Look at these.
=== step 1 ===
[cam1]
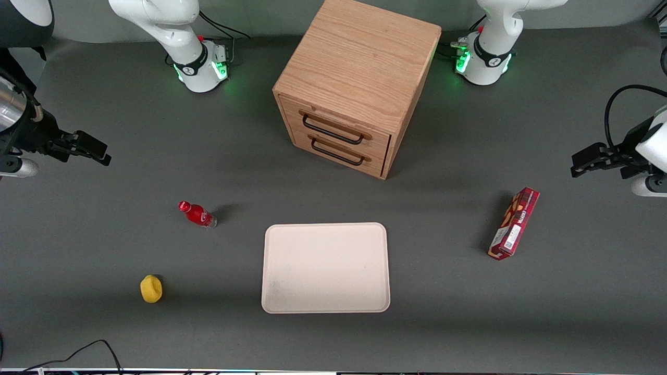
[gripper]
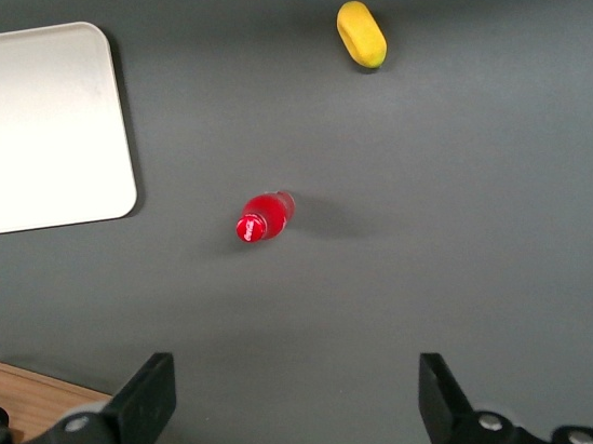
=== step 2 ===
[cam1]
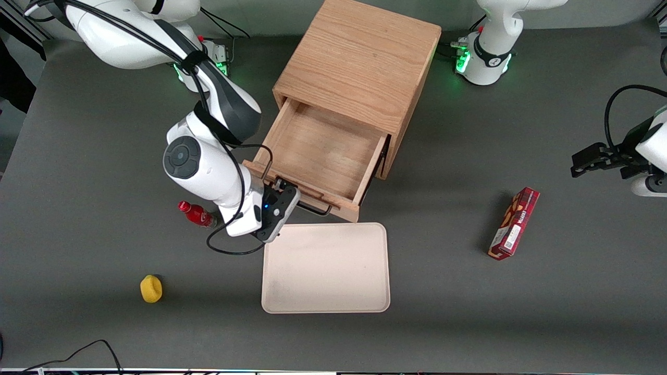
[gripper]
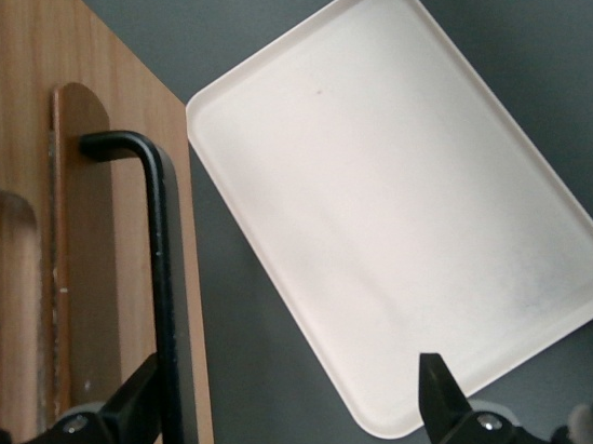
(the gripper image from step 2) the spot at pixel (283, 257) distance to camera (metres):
0.404
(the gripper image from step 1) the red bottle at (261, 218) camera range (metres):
0.443
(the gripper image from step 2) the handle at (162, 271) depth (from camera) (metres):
0.140
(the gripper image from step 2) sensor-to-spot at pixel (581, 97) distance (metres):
0.371
